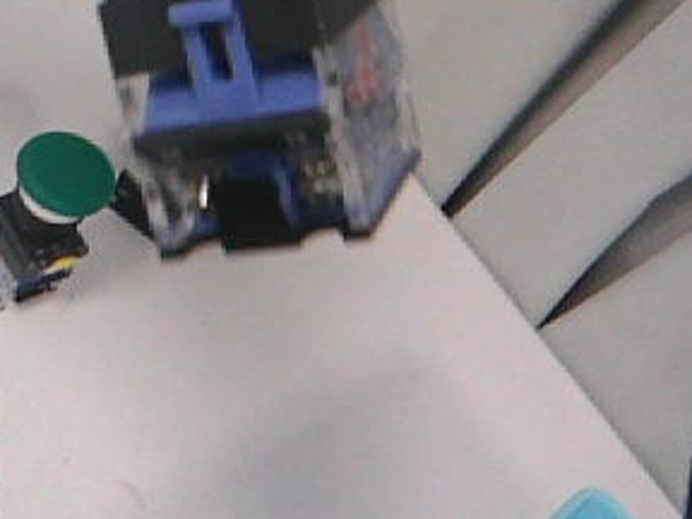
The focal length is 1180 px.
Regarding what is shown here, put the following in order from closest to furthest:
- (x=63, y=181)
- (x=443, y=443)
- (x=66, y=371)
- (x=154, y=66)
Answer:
(x=154, y=66) < (x=63, y=181) < (x=66, y=371) < (x=443, y=443)

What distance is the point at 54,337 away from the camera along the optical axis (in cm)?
50.4

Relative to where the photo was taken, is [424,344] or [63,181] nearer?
[63,181]

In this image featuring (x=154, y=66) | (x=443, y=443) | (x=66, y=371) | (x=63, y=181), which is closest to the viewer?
(x=154, y=66)

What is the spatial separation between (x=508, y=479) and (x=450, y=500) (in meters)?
0.04

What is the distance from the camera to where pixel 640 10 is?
0.56 metres

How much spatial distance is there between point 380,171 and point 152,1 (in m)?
0.06

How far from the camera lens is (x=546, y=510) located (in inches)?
23.55

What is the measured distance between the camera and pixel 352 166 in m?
0.25

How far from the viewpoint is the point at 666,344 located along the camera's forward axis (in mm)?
599

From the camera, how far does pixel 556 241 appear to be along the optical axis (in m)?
0.62

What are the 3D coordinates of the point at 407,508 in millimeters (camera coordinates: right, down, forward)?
(28, 113, 555)

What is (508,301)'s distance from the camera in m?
0.66

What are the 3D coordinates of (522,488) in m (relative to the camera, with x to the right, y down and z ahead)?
(0.087, 0.113, 0.597)

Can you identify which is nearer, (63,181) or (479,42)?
(63,181)

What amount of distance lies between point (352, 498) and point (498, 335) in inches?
5.73

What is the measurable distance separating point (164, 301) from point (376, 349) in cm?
11.4

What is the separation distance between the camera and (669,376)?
0.61 m

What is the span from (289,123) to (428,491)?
0.36 meters

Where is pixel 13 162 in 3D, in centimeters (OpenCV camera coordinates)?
(-15.2, -4.5, 53.9)

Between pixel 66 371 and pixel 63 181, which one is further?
pixel 66 371

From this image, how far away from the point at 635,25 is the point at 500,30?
0.225 ft

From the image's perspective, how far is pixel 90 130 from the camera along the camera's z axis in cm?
57.3
